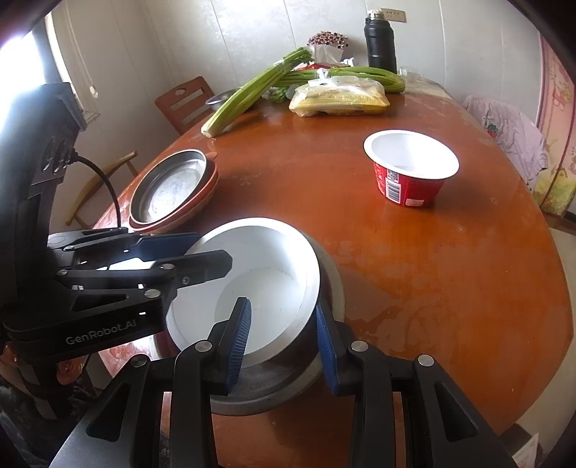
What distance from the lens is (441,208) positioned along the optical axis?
203 millimetres

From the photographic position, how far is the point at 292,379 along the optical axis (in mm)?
102

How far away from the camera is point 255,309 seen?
16.0 centimetres

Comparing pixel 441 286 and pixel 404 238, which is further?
pixel 404 238

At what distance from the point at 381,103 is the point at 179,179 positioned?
1.322ft

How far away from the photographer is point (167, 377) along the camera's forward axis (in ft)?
0.20

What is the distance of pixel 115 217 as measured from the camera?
359mm

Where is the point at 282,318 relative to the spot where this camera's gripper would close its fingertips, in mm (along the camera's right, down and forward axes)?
(-2, 13, 20)

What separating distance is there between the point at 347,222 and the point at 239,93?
43.5 cm

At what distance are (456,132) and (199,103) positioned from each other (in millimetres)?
1302

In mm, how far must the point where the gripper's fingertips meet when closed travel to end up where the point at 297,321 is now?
23

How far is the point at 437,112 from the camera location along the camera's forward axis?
0.38m

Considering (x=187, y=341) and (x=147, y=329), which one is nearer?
(x=147, y=329)

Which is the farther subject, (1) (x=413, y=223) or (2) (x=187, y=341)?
(1) (x=413, y=223)

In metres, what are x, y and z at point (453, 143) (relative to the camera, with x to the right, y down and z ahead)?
(0.306, -0.188, 0.283)

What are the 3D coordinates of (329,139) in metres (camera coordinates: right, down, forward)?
(0.076, -0.180, 0.339)

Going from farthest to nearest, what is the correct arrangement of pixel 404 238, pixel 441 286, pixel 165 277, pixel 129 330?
pixel 404 238 > pixel 441 286 > pixel 165 277 > pixel 129 330

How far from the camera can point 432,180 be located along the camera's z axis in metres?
0.16

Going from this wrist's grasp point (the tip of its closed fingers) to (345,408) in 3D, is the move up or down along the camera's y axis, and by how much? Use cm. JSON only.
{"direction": "down", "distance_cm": 7.4}

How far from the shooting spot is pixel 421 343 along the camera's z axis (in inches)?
5.21

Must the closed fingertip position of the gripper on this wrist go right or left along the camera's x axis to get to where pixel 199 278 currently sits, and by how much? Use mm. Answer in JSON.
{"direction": "left", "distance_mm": 51}

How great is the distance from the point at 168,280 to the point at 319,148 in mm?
306

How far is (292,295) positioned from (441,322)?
123mm

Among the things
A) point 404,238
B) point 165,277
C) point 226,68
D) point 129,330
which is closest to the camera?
point 129,330

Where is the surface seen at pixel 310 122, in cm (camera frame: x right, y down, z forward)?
(5.5, -25.4, 40.2)

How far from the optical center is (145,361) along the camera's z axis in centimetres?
6.3

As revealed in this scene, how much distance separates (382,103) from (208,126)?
38.1 centimetres
